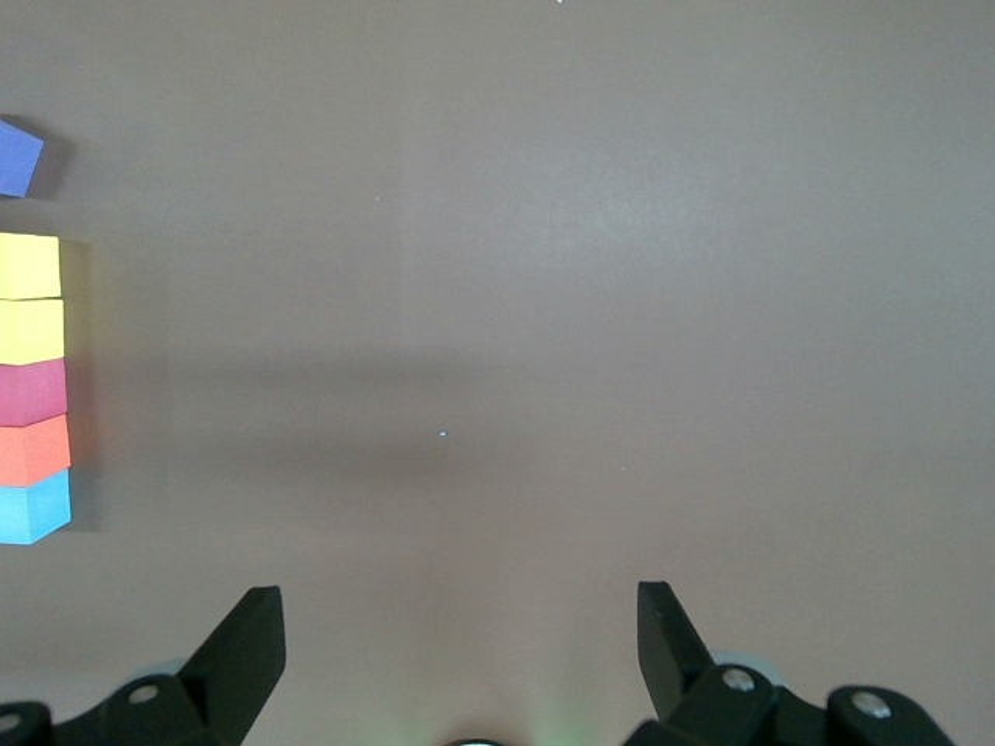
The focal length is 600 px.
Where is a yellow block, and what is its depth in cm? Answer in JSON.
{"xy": [28, 257], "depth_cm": 56.8}
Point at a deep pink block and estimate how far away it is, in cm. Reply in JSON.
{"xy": [33, 389], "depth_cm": 58.4}
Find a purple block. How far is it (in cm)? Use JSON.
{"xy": [28, 151], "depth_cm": 57.5}
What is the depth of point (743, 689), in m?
0.101
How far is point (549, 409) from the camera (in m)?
0.632
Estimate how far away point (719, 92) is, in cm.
57.7
